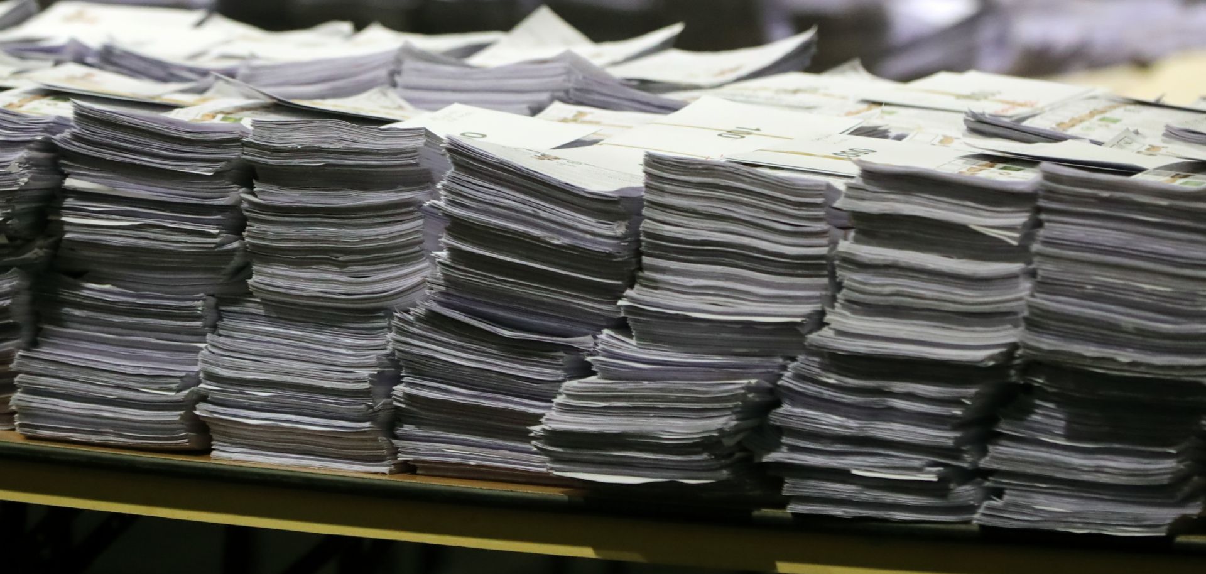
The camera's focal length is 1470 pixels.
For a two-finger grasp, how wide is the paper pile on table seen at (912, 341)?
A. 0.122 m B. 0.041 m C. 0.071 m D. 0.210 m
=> A
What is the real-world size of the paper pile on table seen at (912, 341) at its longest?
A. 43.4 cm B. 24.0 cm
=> B
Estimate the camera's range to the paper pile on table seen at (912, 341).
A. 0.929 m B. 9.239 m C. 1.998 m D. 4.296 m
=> A
